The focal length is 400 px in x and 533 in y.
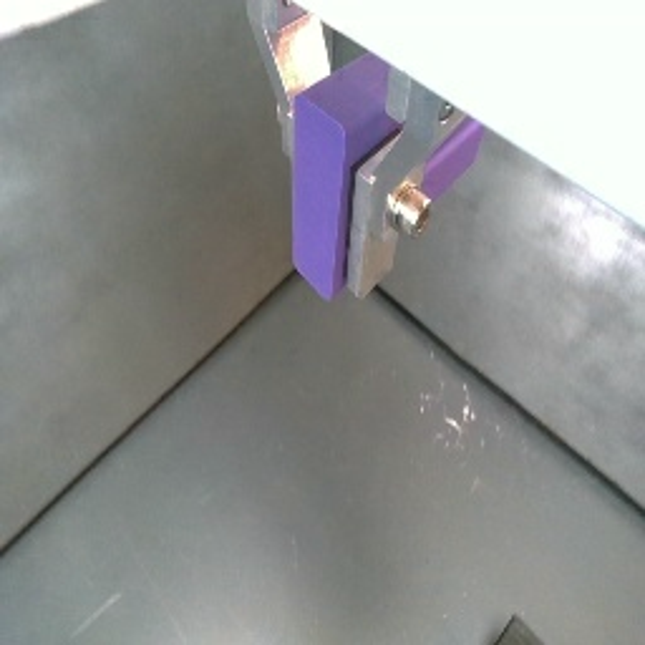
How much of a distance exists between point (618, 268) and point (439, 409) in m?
0.15

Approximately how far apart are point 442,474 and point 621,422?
12.6cm

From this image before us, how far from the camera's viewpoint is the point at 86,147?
27.6cm

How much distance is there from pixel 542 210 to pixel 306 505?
9.60 inches

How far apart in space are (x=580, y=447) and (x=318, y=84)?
27.9 centimetres

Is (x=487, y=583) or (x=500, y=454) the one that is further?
(x=500, y=454)

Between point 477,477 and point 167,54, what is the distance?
33.7cm

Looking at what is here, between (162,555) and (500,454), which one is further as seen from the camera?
(500,454)

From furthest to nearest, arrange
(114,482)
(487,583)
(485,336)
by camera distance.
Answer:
(485,336)
(114,482)
(487,583)

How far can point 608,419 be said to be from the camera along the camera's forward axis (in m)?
0.28

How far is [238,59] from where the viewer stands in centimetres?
33.9

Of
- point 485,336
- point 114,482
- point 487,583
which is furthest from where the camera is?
point 485,336

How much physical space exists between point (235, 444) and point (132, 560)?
87 millimetres

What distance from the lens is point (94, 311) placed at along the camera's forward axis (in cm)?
27.9

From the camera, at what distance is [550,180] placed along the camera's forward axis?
0.30 metres

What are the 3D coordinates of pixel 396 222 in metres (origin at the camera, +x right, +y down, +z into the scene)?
(0.025, -0.023, 0.119)

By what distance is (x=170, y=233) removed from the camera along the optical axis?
0.31 metres

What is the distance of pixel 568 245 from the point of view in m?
0.29

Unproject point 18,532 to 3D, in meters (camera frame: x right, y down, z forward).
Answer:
(-0.194, 0.102, 0.256)

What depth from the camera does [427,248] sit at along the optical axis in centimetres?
34.3

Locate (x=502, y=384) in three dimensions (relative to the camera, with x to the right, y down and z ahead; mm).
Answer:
(148, 35, 310)

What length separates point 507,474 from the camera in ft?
0.94

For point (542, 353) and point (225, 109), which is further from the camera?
point (225, 109)
